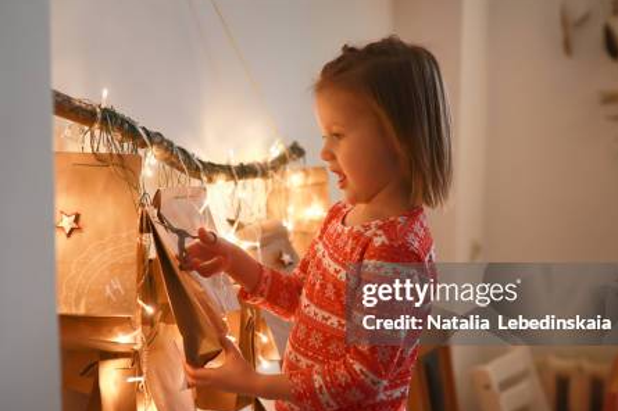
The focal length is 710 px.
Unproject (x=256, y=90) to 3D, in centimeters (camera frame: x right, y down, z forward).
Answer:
(-11, -24, 149)

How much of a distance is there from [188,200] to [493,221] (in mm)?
2076

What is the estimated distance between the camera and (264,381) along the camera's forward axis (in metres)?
0.90

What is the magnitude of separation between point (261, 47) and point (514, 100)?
1552 mm

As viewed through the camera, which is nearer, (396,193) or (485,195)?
(396,193)

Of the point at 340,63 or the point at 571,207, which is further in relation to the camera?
the point at 571,207

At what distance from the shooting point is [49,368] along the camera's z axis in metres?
0.63

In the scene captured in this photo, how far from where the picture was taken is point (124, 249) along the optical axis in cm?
89

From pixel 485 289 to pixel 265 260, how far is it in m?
1.41

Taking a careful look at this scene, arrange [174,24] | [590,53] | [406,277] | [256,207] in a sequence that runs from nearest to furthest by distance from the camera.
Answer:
[406,277] < [174,24] < [256,207] < [590,53]

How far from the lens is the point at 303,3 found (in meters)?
1.72

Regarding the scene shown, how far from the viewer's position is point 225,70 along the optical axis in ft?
4.51

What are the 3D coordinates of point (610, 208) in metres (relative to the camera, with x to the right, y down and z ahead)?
(1.11, 0.01, 2.70)

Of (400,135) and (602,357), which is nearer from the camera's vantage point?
(400,135)

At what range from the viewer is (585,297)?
2750 millimetres

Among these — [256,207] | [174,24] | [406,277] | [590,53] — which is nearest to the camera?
[406,277]

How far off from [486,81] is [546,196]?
500mm

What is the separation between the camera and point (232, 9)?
139 centimetres

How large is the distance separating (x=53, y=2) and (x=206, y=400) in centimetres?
60

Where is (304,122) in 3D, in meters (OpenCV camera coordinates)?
(-0.01, -0.20, 1.75)

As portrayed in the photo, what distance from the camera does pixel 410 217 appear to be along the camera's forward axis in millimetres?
930

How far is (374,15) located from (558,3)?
83cm

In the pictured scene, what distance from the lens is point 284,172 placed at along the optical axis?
153 cm
